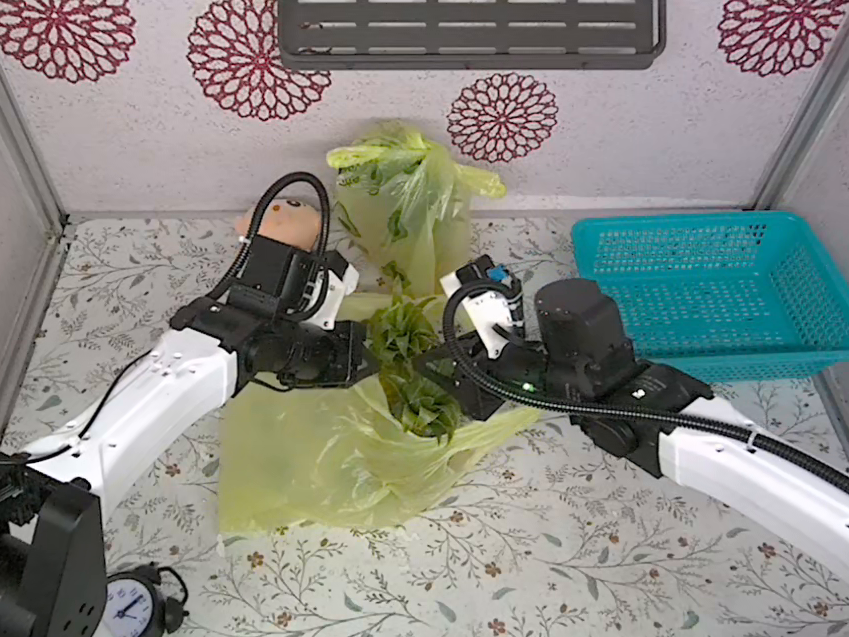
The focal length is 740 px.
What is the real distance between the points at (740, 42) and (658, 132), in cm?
17.0
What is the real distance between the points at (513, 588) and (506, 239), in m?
0.554
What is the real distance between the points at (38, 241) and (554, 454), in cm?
90.1
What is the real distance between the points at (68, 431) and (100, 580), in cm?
9.9
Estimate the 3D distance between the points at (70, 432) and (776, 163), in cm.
112.9
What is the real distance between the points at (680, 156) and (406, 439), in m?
0.722
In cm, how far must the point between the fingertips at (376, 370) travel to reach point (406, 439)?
9.9
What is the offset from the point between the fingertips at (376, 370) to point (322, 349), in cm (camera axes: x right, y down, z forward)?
-5.5, -3.2, -9.9
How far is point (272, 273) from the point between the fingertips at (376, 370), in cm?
22.4
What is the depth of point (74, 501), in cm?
44.9
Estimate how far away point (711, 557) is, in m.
0.883
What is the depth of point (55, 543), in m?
0.439
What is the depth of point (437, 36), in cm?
95.2
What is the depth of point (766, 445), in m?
0.530
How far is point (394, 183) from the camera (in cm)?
97.1
